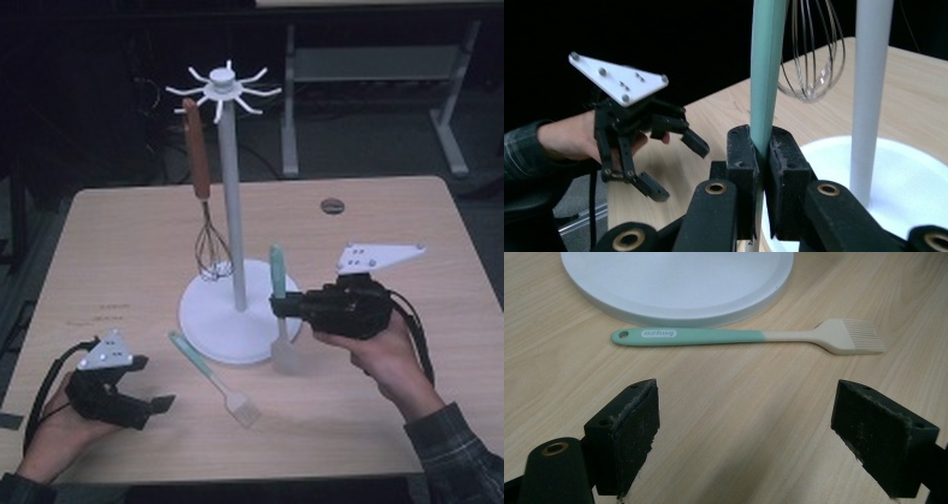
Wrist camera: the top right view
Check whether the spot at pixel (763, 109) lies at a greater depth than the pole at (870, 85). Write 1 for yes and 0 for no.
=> 0
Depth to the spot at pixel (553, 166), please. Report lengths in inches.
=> It's 13.6 in away.
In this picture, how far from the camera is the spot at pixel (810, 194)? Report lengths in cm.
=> Looks like 6.7 cm.
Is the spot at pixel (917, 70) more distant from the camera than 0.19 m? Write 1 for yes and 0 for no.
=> 1
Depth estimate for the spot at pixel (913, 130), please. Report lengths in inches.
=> 13.4 in from the camera.
